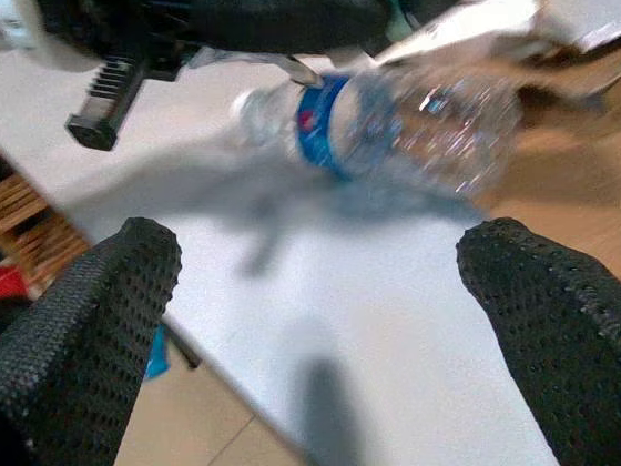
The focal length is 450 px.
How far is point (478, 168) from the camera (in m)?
0.169
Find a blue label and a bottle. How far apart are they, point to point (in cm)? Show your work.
Blue label: at (318, 100), depth ≈ 20.2 cm
Bottle: at (404, 127), depth ≈ 17.9 cm
Offset across the image ≈ 3.6 cm
Depth offset = 20.2 − 17.9 = 2.3 cm
Total distance = √(offset across the image² + depth offset²) = √(3.6² + 2.3²) = 4.3 cm
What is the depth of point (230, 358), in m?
0.163
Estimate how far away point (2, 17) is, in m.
0.134
